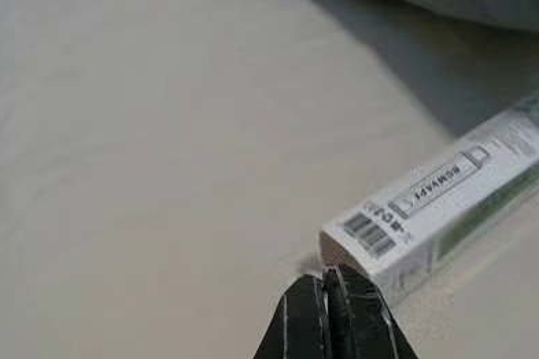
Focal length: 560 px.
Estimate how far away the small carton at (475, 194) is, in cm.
25.0
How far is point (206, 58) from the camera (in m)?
0.359
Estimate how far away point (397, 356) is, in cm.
7.7
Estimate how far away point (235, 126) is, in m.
0.316
